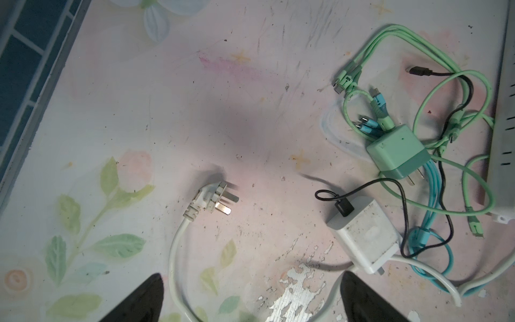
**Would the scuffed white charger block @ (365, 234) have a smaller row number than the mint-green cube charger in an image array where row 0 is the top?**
no

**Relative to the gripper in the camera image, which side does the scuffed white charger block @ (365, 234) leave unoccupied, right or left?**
left

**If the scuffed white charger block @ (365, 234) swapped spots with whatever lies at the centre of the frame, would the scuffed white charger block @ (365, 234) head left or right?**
left

